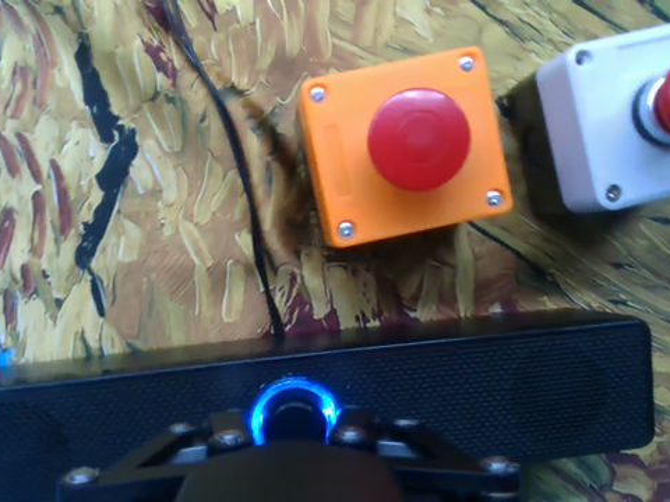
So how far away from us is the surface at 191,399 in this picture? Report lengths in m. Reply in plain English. In camera coordinates, the surface at 191,399 has a depth of 0.257 m.
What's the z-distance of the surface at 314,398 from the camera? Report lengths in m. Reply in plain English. The surface at 314,398 appears at a camera distance of 0.258 m.
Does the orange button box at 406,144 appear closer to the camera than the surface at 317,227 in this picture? yes
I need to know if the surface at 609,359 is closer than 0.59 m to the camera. yes
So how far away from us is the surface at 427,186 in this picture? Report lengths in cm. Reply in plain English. The surface at 427,186 has a depth from the camera of 24.2 cm.
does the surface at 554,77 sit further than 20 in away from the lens no
